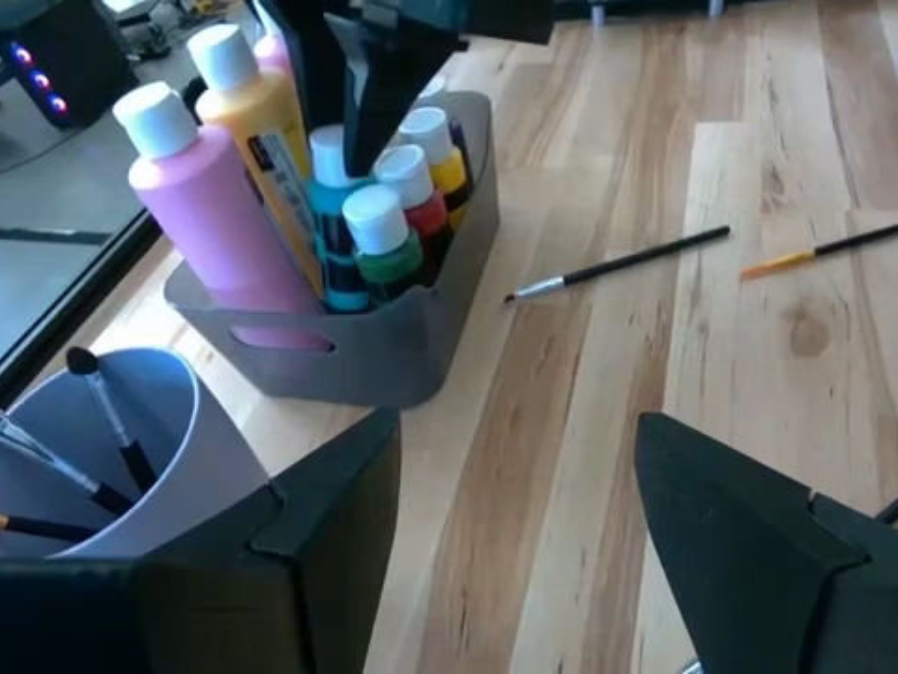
Getting the TCP in line with the pink bottle at (189, 180) takes 5.1 in to the left and 1.3 in up.
To bring the tool in line with the dark grey tray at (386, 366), nudge it left.
The approach depth from the fingertips to the pink bottle at (189, 180) is about 6.8 in.
Along the gripper's pointing direction, the dark grey tray lies ahead of the fingertips by 7.0 in.
